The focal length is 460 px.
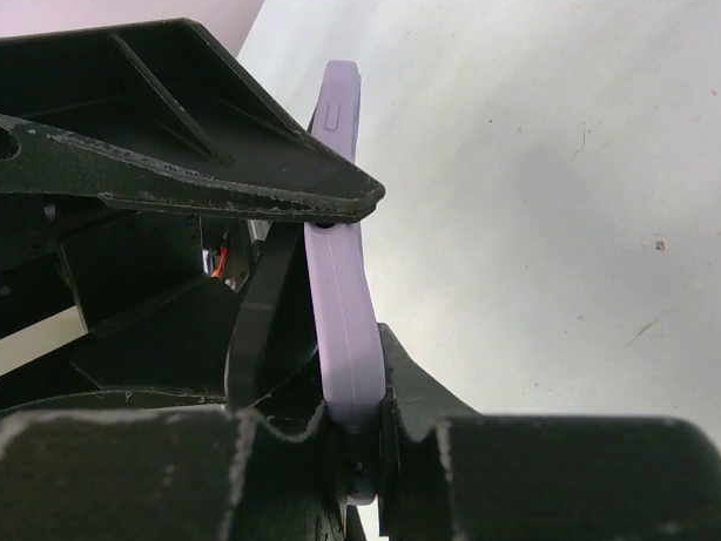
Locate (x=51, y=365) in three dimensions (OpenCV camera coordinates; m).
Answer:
(-0.104, 0.032, 0.154)

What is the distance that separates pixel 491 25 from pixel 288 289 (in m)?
0.268

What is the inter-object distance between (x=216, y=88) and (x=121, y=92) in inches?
0.99

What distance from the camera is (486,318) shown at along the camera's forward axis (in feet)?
0.849

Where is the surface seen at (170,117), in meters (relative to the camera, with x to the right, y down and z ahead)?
(-0.047, -0.038, 0.115)

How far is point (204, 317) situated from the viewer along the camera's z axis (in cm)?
17.9

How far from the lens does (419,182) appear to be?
32.0cm

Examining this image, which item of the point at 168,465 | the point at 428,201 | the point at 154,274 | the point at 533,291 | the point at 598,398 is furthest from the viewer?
the point at 428,201

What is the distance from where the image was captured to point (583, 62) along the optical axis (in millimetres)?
239

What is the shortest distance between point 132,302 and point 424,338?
0.176 meters

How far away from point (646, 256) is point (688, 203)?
27mm

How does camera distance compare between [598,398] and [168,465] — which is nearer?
[168,465]

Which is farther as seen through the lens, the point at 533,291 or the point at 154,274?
the point at 533,291

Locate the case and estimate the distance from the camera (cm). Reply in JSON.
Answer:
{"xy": [343, 298], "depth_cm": 9.5}

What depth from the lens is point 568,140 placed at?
0.238m

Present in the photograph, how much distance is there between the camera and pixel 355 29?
0.422 metres

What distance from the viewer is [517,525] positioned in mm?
29

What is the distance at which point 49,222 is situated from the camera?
0.139 metres
